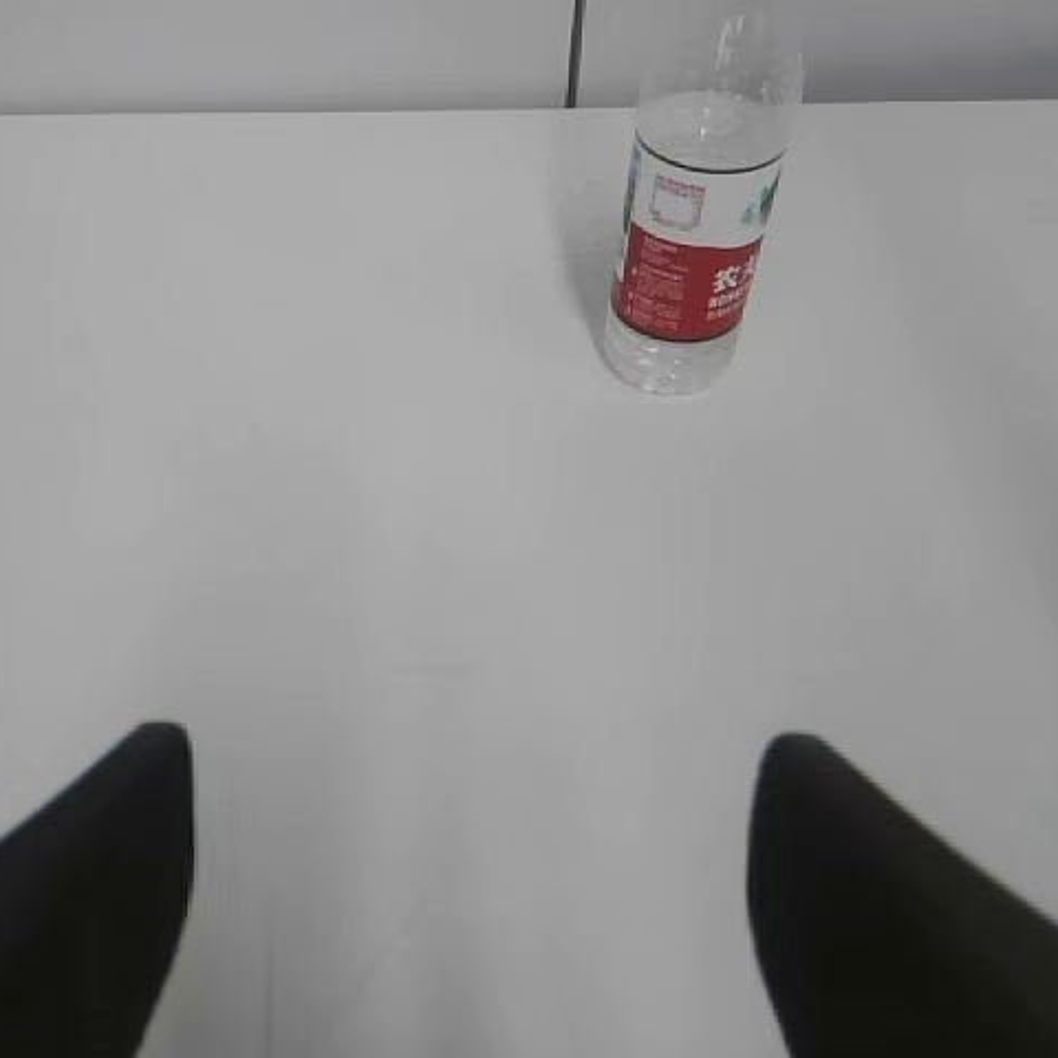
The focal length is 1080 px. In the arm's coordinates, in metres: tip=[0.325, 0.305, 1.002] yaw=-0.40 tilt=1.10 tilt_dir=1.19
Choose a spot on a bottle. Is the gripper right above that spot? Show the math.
Bottle: pixel (699, 232)
Spot straight below the gripper: below the picture
Error right in the picture ≈ 0.086 m
Error up in the picture ≈ 0.321 m
Picture right, in the arm's axes = (cos(yaw), sin(yaw)) = (cos(-0.40), sin(-0.40)) = (0.921, -0.389)
Picture up, in the arm's axes = (-sin(yaw), cos(yaw)) = (0.389, 0.921)
Move = error right × picture right + error up × picture up = 0.086 × (0.921, -0.389) + 0.321 × (0.389, 0.921) = (0.204, 0.262) m
Goal = tip + move = (0.325, 0.305) + (0.204, 0.262) = (0.529, 0.567) m
Length of the move = √(0.204² + 0.262²) = 0.332 m
Lined up (within 0.02 m)? 0.332 ≥ 0.02, so no
